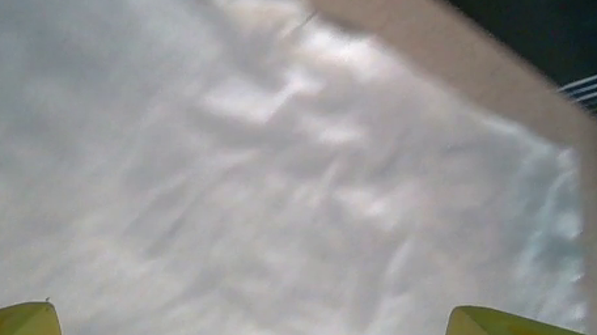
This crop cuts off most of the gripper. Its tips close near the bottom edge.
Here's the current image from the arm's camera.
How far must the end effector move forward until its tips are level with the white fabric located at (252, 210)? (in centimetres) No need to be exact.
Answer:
about 18 cm
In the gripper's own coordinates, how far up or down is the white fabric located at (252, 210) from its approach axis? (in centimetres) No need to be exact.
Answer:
10 cm down
